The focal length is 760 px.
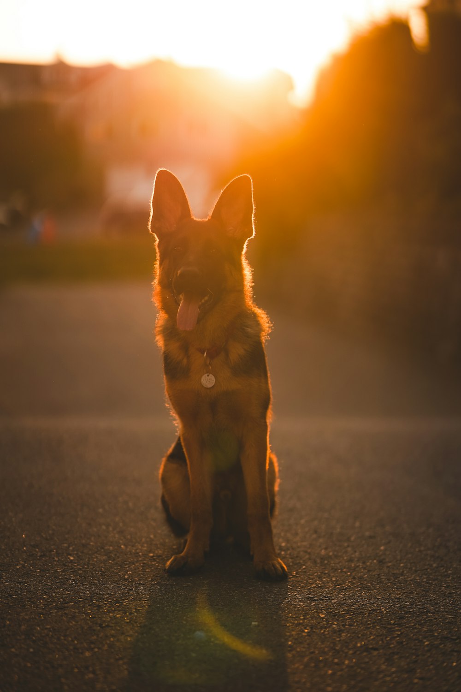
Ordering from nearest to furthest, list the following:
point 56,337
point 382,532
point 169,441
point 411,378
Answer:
point 382,532 → point 169,441 → point 411,378 → point 56,337

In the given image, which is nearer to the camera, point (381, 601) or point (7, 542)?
point (381, 601)

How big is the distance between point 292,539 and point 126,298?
16.3 m

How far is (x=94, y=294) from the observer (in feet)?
70.3

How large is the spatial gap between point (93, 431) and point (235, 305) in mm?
4032

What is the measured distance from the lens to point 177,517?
4449 millimetres

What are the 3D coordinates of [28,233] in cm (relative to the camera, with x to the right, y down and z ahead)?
(-926, -517, 3494)

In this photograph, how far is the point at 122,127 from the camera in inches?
1751

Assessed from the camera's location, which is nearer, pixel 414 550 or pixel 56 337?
pixel 414 550

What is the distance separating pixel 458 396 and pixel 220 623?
7297 millimetres

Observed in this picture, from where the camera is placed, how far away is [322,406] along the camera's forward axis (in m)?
9.78

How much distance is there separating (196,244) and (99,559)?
187cm

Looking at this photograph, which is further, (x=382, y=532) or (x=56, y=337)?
(x=56, y=337)

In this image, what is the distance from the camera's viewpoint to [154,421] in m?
8.58

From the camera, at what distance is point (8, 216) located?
1469 inches

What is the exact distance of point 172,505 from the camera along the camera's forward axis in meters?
4.45

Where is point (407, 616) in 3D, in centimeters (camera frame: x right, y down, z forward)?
(83, 127, 359)

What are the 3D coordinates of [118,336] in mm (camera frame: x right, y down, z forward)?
(-2165, -182, 14680)

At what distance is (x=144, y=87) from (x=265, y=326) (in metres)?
42.1

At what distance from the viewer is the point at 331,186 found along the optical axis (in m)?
15.6

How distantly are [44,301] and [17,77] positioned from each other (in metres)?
10.0

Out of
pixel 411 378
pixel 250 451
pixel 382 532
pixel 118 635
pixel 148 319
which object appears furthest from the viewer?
pixel 148 319

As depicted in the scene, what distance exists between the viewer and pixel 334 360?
12.5 metres
